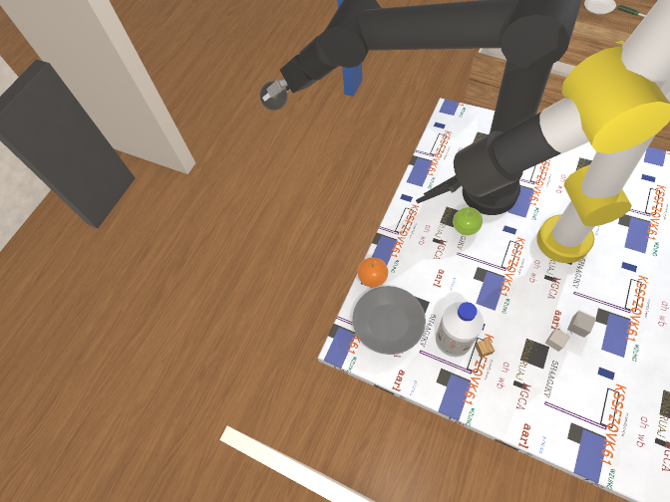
What's the camera depth reading for the block at (485,348)? [millimetres] A rough figure will do. Use a full sentence.
The depth of the block at (485,348) is 917 millimetres.
How far into the scene is the cube at (581,324), counting from the camera? [millimetres] A rough figure will do. Use a full sentence.
The range from the camera to the cube at (581,324) is 919 millimetres.
depth from camera for the plate at (389,320)
[millimetres] A rough figure will do. Use a full sentence.
The distance between the lens and the plate at (389,320) is 978 millimetres.
